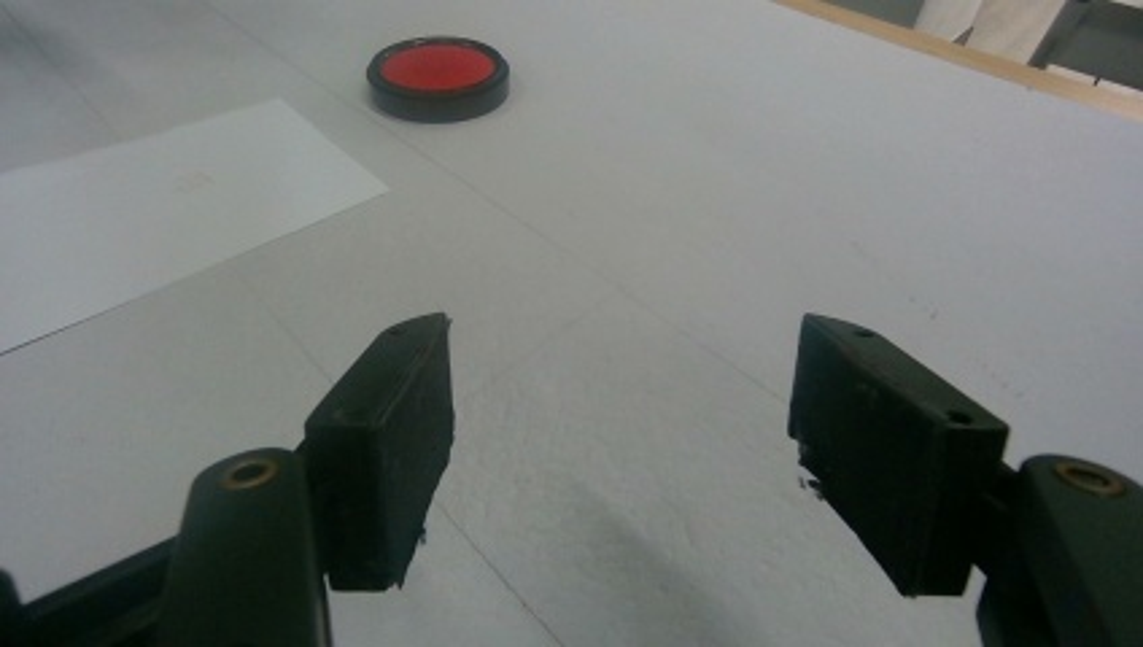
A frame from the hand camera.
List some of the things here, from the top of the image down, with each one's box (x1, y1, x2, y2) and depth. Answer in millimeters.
red push button: [367, 38, 509, 121]; 278 mm
white paper sheet: [0, 100, 388, 353]; 210 mm

